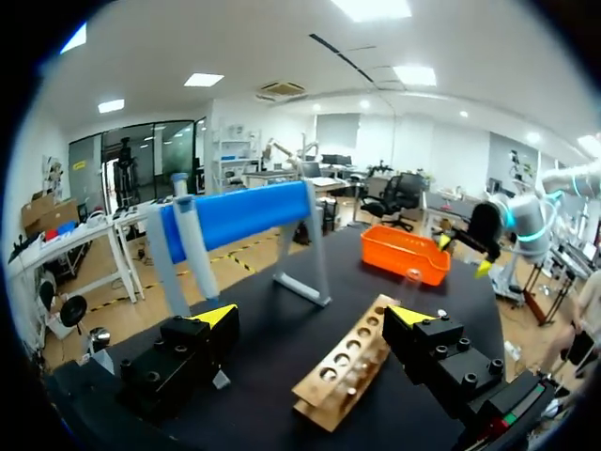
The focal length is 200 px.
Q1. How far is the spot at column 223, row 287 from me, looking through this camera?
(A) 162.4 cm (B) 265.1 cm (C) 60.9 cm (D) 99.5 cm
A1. A

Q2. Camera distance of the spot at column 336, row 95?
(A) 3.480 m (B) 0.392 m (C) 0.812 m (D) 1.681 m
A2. A

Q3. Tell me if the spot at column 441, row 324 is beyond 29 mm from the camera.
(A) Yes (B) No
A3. A

